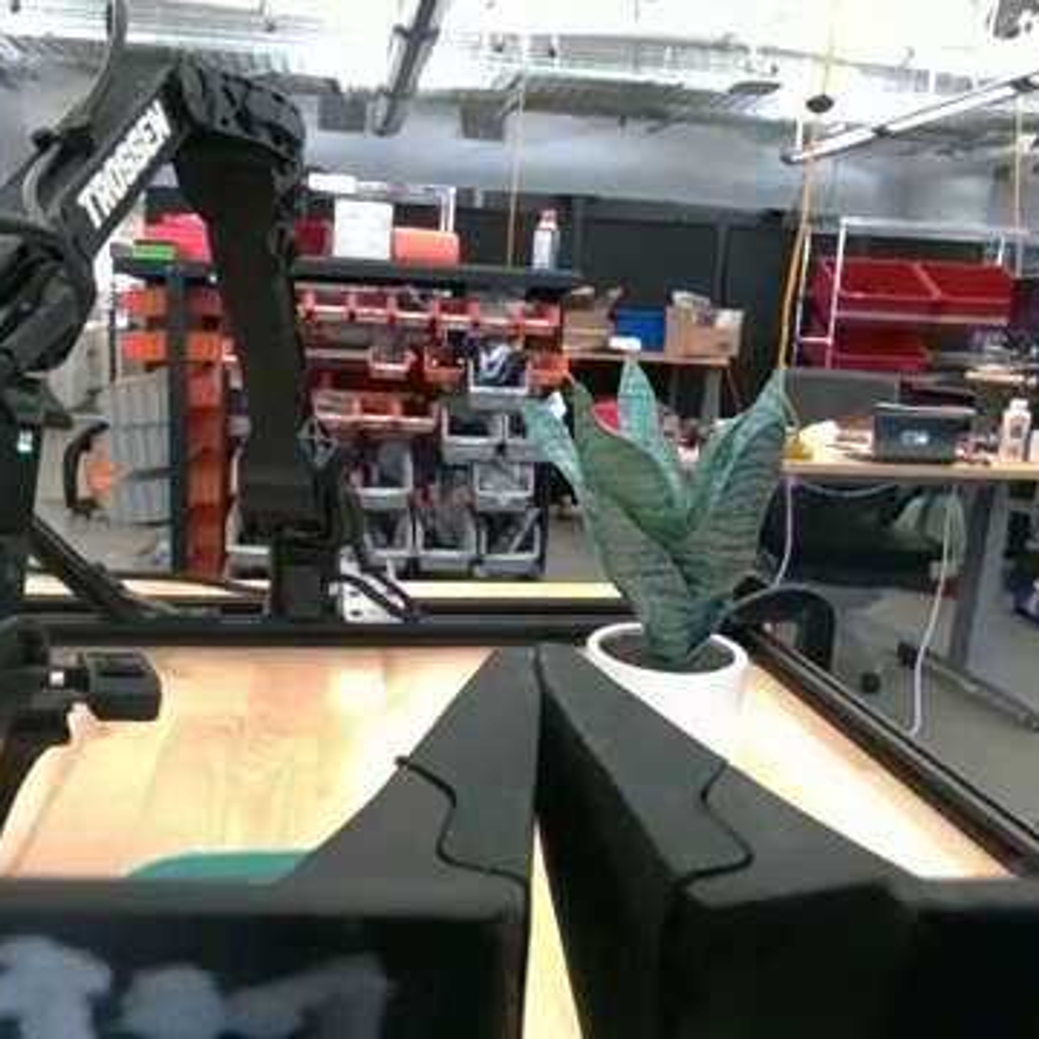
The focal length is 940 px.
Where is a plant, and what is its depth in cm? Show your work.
Location: (673, 520)
Edges: (592, 540), (785, 431)
Apparent span = sqrt((785 - 592)**2 + (540 - 431)**2) = 222 px
Actual span ~ 11.6 cm
Depth = focal length * actual span / apparent span = 940 * 11.6 / 222 = 49.1 cm
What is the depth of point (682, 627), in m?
0.53
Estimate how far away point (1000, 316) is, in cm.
437.3
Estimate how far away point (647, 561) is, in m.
0.51
